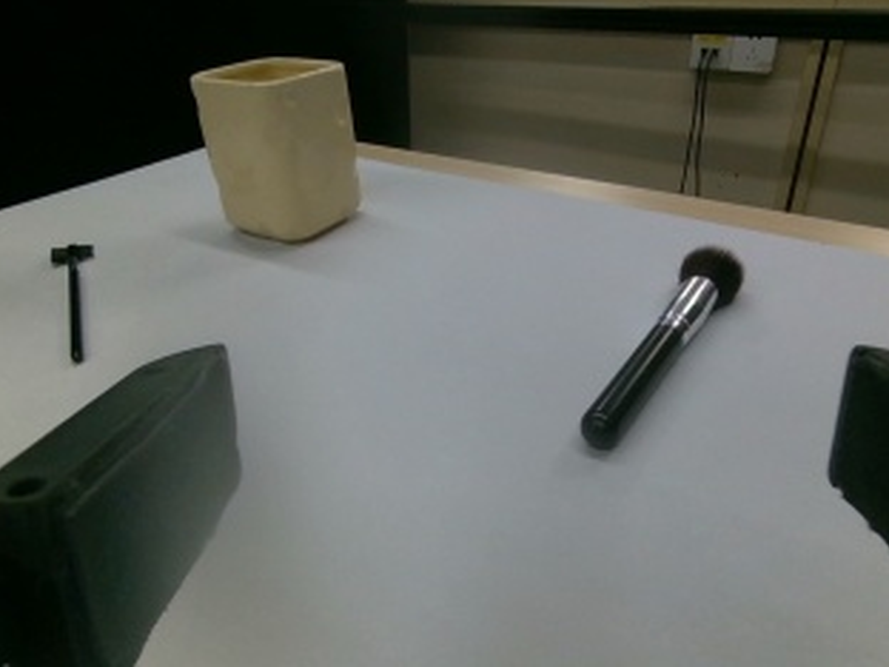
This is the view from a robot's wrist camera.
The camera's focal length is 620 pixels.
**Give me the depth of the cup.**
38.4 centimetres

**the cup how wide**
9.6 centimetres

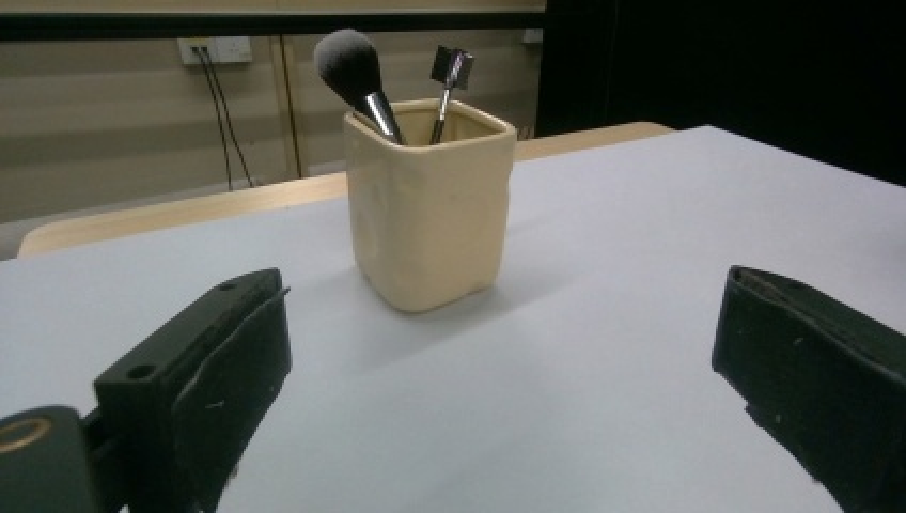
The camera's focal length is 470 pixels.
**Give me the depth of the makeup brush located at 347,63.**
24.9 centimetres

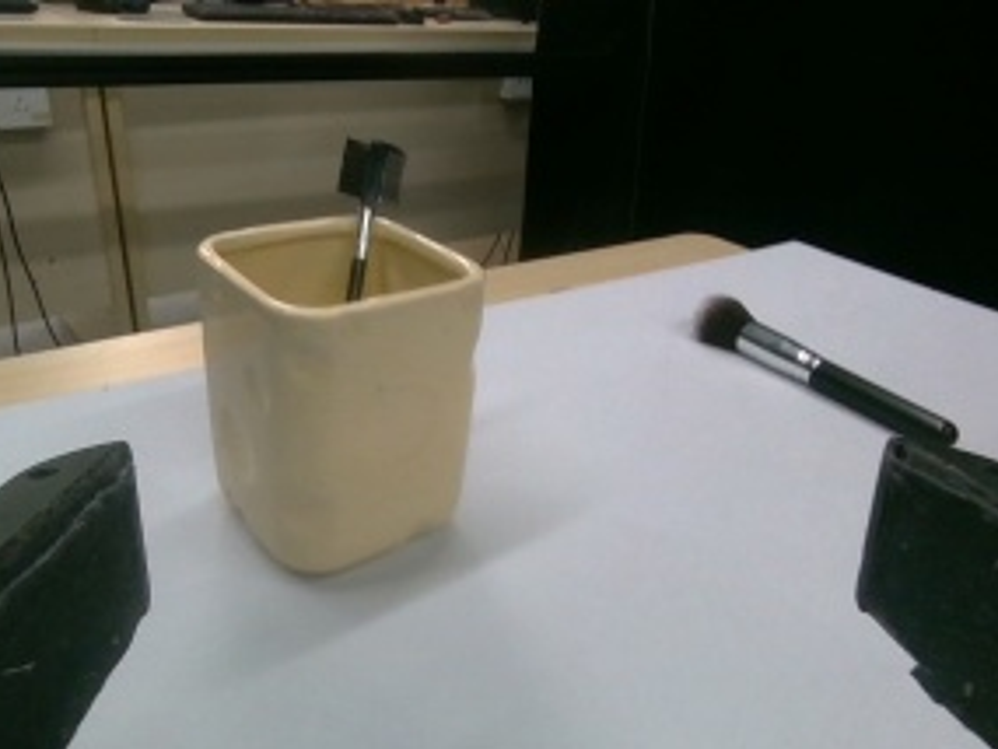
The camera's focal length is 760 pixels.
**Give me the depth of the black-handled makeup brush located at 730,330.**
47.0 centimetres

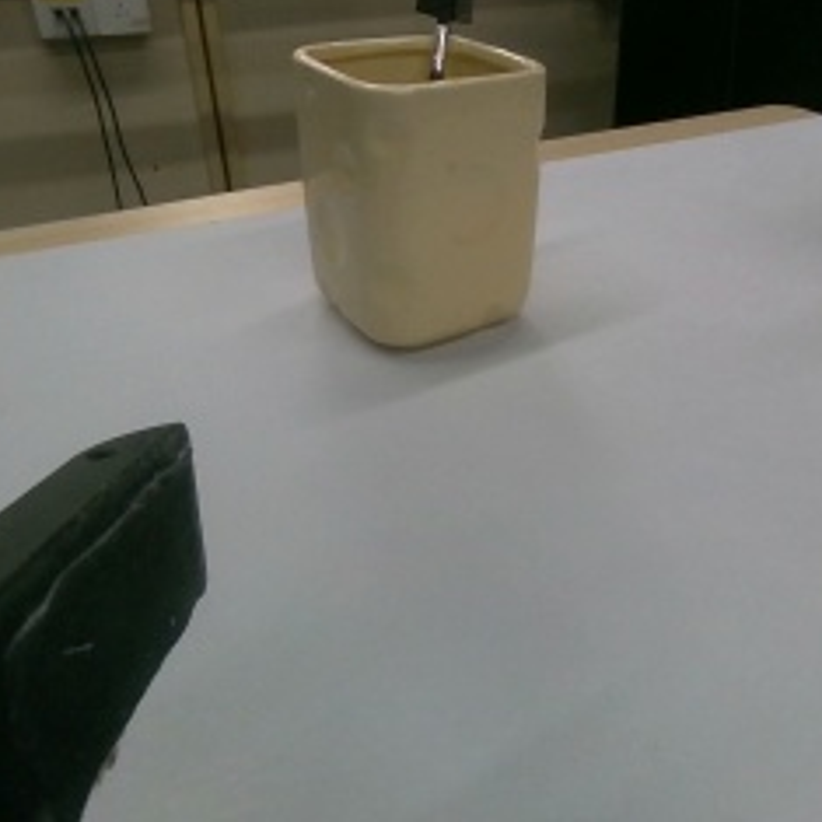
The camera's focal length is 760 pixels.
**Give me the depth of the cup.**
26.7 centimetres

